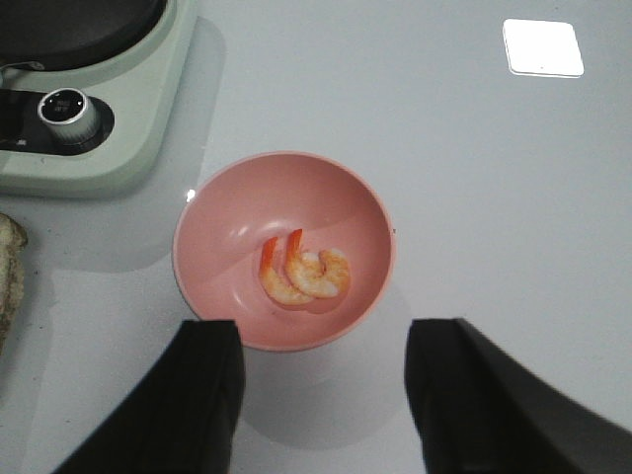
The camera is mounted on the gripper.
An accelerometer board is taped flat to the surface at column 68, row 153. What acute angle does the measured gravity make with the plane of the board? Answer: 83°
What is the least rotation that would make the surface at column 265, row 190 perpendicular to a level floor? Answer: 30°
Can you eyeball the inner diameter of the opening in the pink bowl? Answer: 13 cm
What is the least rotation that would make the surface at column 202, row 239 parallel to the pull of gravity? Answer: 25°
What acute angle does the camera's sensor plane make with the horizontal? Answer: 26°
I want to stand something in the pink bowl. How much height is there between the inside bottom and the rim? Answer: 5 cm
